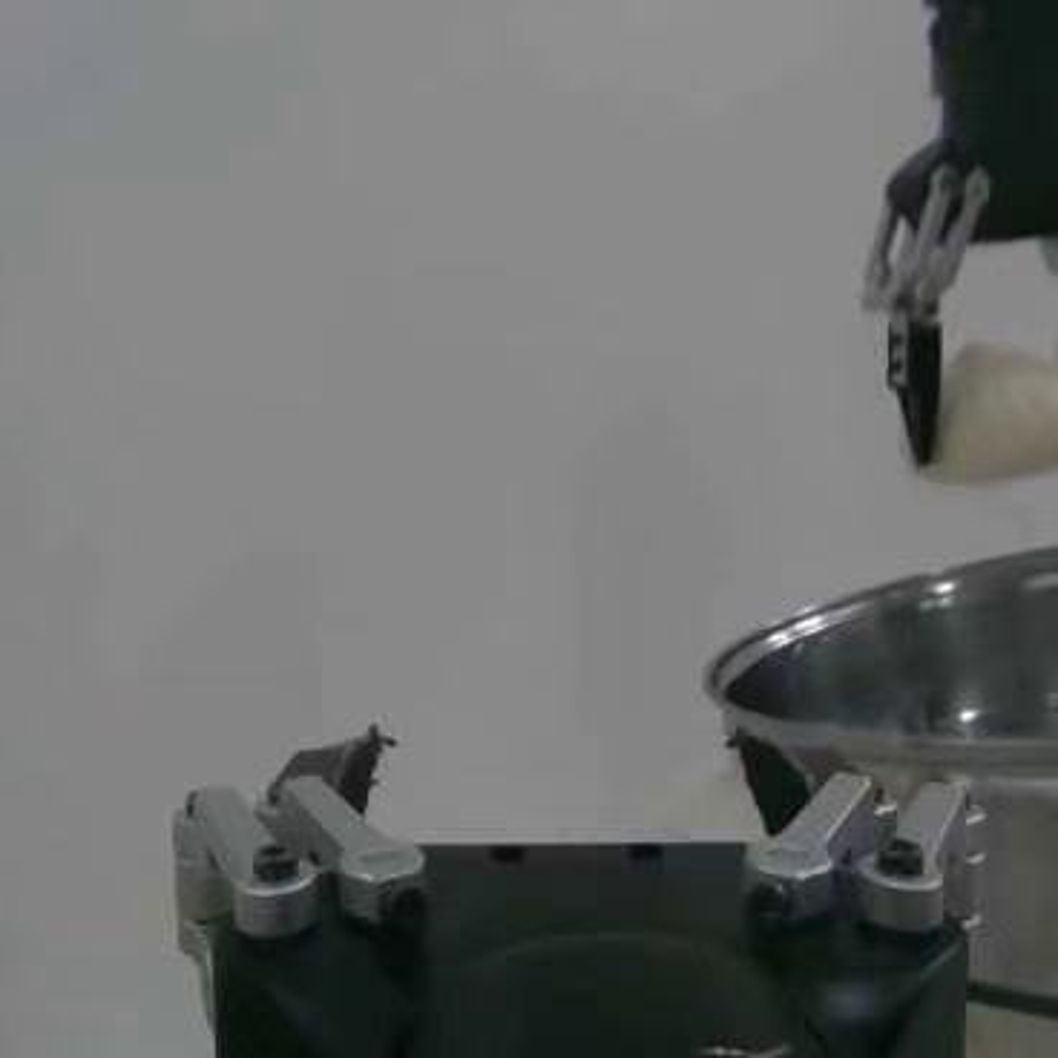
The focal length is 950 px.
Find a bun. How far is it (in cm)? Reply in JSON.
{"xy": [1010, 412], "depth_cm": 38.1}
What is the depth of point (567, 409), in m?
0.644
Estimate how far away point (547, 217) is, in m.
0.637
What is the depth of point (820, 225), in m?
0.675
